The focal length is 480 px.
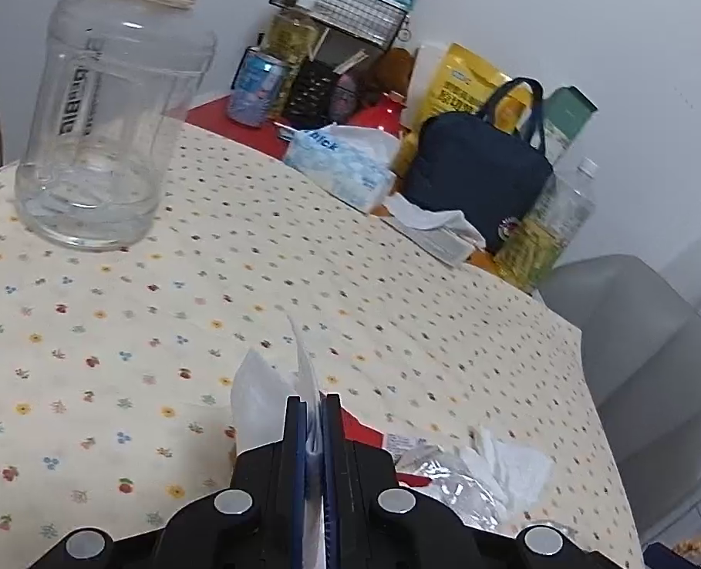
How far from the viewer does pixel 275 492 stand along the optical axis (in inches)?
3.15

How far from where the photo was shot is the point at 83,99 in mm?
248

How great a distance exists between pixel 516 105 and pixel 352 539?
35.00 inches

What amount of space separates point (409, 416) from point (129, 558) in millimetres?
297

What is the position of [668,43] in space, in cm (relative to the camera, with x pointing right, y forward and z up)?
(79.4, 85.8, 58.4)

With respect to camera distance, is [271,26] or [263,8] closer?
[271,26]

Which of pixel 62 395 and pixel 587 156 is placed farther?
pixel 587 156

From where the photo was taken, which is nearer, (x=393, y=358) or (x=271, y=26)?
(x=393, y=358)

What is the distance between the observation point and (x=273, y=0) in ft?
2.588

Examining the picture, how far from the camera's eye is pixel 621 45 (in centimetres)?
88.2

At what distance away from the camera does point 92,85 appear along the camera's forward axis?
0.799 ft

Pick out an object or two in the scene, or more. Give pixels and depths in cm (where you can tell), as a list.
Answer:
- white tissue (267, 395)
- floral tablecloth (1, 337): 21.2 cm

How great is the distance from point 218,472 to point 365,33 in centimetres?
83.7

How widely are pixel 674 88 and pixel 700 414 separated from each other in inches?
31.59

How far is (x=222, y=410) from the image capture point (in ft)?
0.859

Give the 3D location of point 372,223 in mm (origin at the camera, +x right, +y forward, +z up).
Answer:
(29, 609, 79)

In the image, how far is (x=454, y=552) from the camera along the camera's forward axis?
6.2 centimetres

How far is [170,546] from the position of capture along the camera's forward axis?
0.196ft
